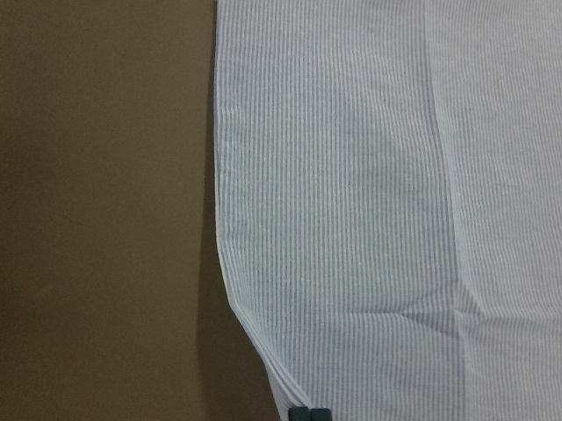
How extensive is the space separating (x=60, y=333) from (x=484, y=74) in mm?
279

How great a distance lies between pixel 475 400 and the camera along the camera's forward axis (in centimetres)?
20.8

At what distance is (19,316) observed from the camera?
0.581 feet

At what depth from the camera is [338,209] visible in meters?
0.219

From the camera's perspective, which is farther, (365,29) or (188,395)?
(365,29)

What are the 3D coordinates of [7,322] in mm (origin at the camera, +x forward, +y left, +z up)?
(176, 118, -47)

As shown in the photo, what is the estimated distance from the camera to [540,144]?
256 mm

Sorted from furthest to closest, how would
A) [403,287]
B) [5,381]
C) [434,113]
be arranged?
[434,113] > [403,287] > [5,381]

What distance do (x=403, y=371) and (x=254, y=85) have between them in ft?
0.555

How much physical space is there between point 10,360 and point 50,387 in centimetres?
2.1

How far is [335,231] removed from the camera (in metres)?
0.216

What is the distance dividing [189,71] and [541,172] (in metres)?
0.218

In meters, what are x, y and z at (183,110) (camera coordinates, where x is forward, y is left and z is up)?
(0.215, 0.051, 0.054)

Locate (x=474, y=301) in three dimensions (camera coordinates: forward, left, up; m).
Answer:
(0.219, -0.103, -0.047)

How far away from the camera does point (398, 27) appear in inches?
10.00

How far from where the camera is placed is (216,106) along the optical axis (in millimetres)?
219

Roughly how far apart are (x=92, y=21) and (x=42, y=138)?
7.1 centimetres

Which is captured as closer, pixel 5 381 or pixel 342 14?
pixel 5 381

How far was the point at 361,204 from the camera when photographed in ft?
0.730

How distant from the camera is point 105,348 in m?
0.181

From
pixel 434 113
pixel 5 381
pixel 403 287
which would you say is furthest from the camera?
pixel 434 113

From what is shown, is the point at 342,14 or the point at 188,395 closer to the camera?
the point at 188,395

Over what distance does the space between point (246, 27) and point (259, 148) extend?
74mm
